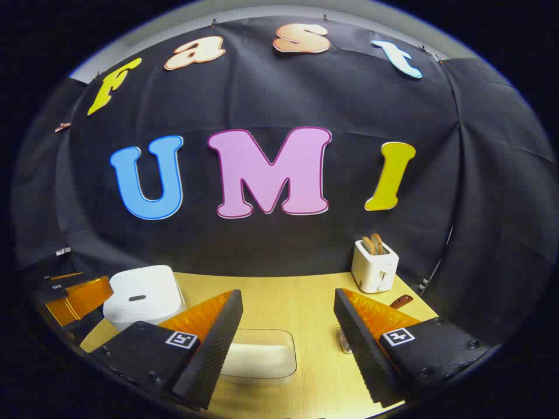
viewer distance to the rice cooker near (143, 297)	302 mm
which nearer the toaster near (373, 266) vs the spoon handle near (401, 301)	The spoon handle
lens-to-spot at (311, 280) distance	699 mm
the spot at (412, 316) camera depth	385 mm
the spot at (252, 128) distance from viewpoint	476 mm
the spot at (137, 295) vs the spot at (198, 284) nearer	The spot at (137, 295)
